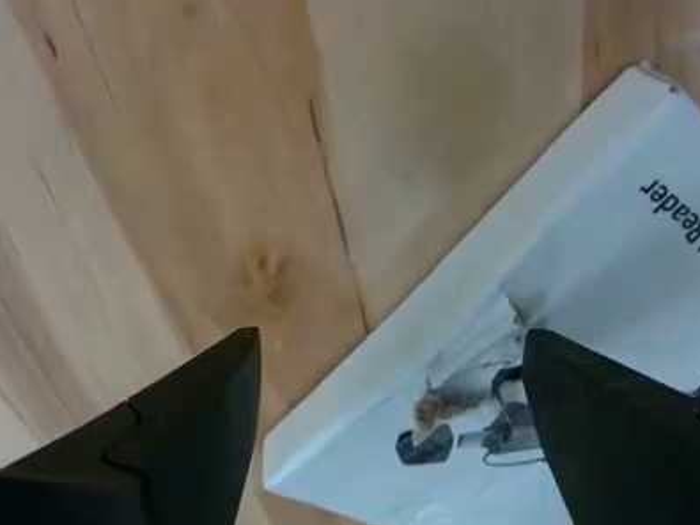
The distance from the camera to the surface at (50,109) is 10.5 cm.
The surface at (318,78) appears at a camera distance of 10.8 cm.
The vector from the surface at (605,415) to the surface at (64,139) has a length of 10.5 cm.
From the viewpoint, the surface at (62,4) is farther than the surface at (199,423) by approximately 2.5 cm.
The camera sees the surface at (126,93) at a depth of 10.5 cm.
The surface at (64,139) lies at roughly 10.8 cm from the camera.
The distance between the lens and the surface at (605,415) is 8.0 cm.
